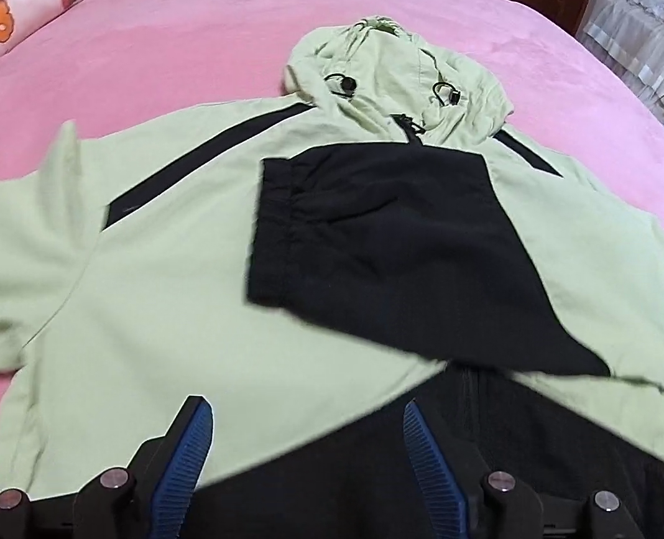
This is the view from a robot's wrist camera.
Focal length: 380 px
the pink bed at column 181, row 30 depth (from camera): 0.494 meters
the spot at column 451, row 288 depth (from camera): 0.232 meters
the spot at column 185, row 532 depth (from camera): 0.135 meters
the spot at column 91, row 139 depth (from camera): 0.302 meters
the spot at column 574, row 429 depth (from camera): 0.184 meters
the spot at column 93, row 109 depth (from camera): 0.337 meters
